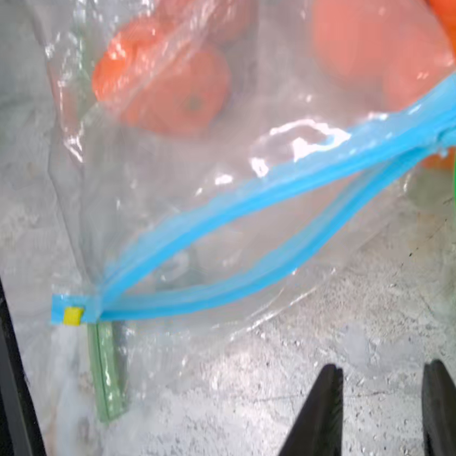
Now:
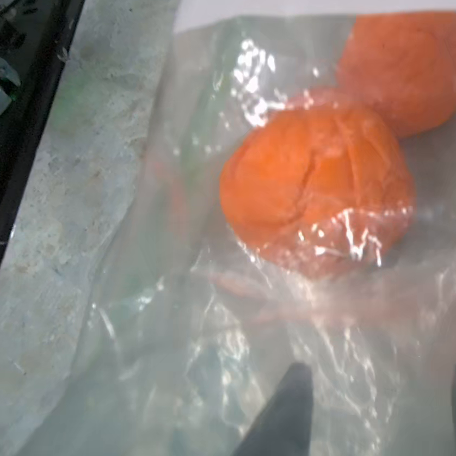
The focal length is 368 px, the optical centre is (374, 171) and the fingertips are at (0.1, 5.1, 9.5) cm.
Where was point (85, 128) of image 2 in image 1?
[2, 143]
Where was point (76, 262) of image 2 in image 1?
[45, 215]
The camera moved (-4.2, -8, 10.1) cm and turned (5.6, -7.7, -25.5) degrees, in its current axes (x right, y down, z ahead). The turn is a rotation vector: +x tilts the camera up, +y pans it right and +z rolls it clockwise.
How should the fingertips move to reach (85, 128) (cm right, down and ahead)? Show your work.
Same point in image 1: (2, 143)
Lens distortion: small
Corrected for the turn = (2, 143) rotated by (-5.6, 7.7, 25.5) degrees = (129, 51)
Disparity in y = 51 - 128 = -77 px
Pixels from centre = 51 - 171 = -120 px
Depth = (focal length · move down - pixels from centre · move ahead) / disparity = (368 · (-8) - (-120) · 10.1) / (-77) = (-2944 - (-1212)) / (-77) = -1732 / (-77) = 22.5 cm
Right of the camera ≈ -17.8 cm
Down from the camera ≈ -2.5 cm
Offset = (right, down, depth) - fingertips = (-17.8, -2.5, 22.5) - (0.1, 5.1, 9.5) = (-17.9, -7.6, 13.0) cm
Between the fingers? no
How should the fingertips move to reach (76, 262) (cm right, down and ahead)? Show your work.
Same point in image 1: (45, 215)
Lens distortion: small
Corrected for the turn = (45, 215) rotated by (-5.6, 7.7, 25.5) degrees = (128, 123)
Disparity in y = 123 - 262 = -139 px
Pixels from centre = 123 - 171 = -48 px
Depth = (focal length · move down - pixels from centre · move ahead) / disparity = (368 · (-8) - (-48) · 10.1) / (-139) = (-2944 - (-484.8)) / (-139) = -2459.2 / (-139) = 17.7 cm
Right of the camera ≈ -14.4 cm
Down from the camera ≈ 4.1 cm
Offset = (right, down, depth) - fingertips = (-14.4, 4.1, 17.7) - (0.1, 5.1, 9.5) = (-14.5, -1.0, 8.2) cm
Between the fingers? no
